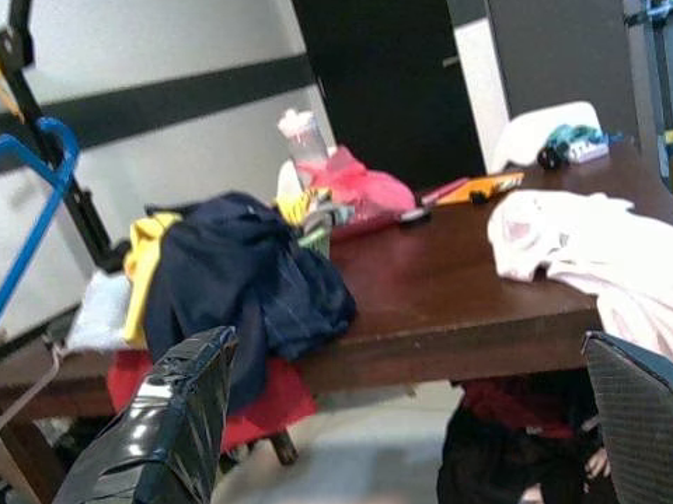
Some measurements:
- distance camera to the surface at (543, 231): 562mm
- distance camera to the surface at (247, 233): 588mm
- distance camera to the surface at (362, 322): 613mm
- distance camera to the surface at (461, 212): 911mm
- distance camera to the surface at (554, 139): 1339mm
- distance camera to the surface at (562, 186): 871mm
